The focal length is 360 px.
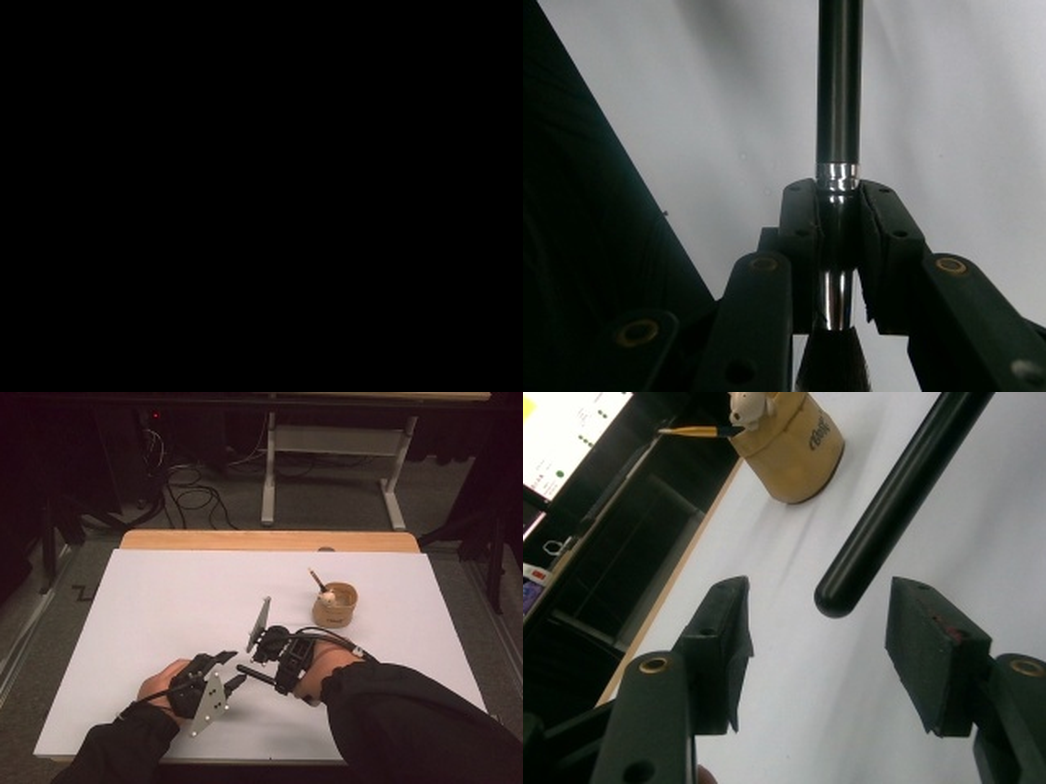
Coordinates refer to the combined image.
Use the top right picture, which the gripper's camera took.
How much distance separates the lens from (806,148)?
185 millimetres

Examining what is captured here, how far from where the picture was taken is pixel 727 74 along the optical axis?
181mm

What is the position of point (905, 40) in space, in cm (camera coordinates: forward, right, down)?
(16.8, 5.9, -7.6)

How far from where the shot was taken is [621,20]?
181 mm

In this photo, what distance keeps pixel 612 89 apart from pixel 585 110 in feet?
0.340

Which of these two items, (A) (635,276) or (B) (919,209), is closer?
(B) (919,209)

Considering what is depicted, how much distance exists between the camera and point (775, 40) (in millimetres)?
175

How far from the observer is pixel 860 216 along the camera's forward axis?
8.9 centimetres

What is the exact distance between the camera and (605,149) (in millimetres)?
275

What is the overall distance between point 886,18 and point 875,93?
3.5cm

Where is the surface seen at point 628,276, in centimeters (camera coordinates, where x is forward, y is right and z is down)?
(28.1, -12.0, 6.3)

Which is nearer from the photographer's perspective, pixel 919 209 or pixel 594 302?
pixel 919 209

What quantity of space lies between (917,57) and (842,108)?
0.110 metres

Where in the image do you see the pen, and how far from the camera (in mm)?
(839, 98), 83 mm

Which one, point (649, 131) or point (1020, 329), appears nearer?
point (1020, 329)

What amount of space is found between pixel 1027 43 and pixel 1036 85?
21 millimetres

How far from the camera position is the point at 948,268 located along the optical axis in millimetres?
67

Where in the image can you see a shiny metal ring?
[839, 173]

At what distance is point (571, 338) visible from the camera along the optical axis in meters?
0.255
